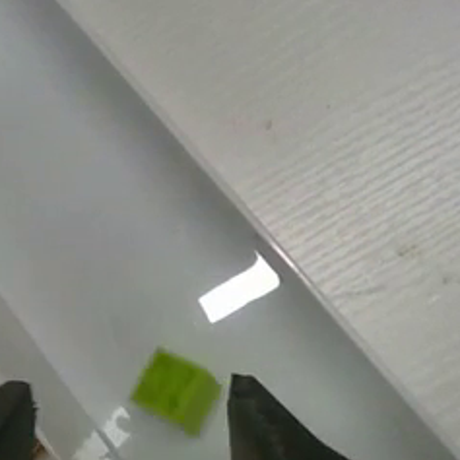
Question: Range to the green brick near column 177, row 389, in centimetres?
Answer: 21 cm.

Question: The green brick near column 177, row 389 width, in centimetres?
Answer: 2 cm.

